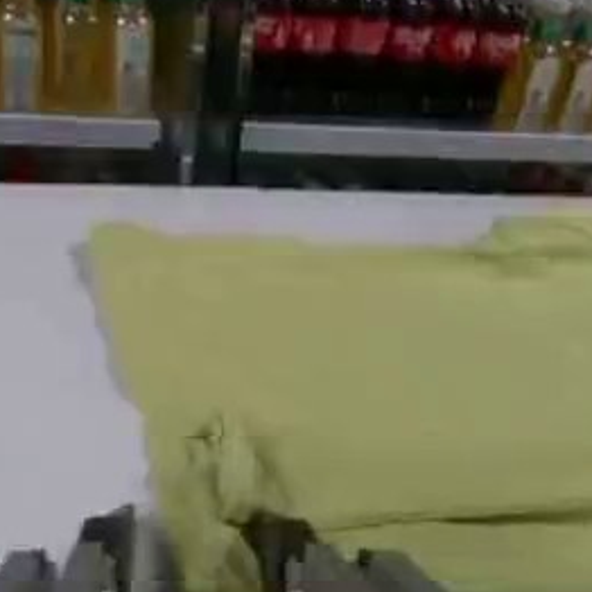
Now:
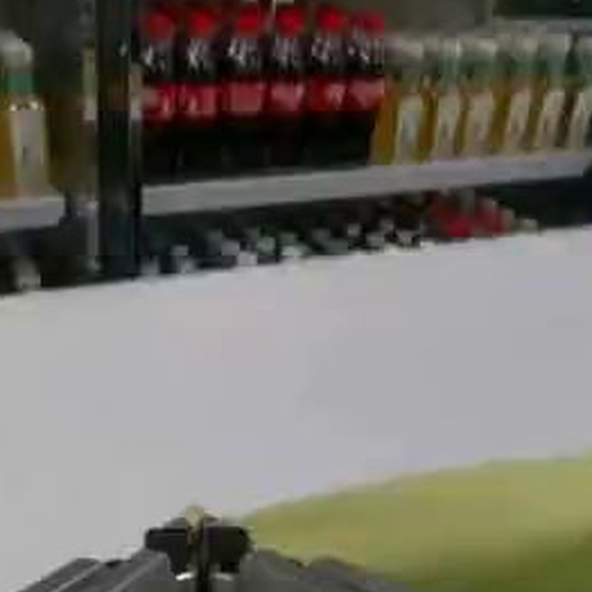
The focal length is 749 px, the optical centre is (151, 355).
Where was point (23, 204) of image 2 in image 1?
[119, 123]
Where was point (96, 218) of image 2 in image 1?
[192, 152]
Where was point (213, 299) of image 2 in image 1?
[310, 215]
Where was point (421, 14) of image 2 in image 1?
out of view
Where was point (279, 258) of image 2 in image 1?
hidden
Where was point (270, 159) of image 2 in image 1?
[383, 107]
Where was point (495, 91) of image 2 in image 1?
out of view
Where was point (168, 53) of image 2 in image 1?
out of view
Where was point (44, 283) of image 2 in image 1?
hidden
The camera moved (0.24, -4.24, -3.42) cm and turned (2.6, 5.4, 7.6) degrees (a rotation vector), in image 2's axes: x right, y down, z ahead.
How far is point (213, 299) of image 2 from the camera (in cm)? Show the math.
Same point in image 1: (310, 215)
Lens distortion: small
With the camera's turn undone = (310, 215) rotated by (-2.6, -5.4, -7.6) degrees = (220, 237)
Disparity in y = 237 - 299 = -62 px
Pixels from centre = 237 - 355 = -118 px
Depth = (focal length × move down - pixels from centre × move ahead) / disparity = (749 × (-4.24) - (-118) × (-3.42)) / (-62) = (-3175.76 - 403.56) / (-62) = -3579.32 / (-62) = 57.7 cm
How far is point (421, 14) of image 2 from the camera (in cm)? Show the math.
Same point in image 1: out of view, so can't triangulate
Estimated depth ≈ 153.3 cm
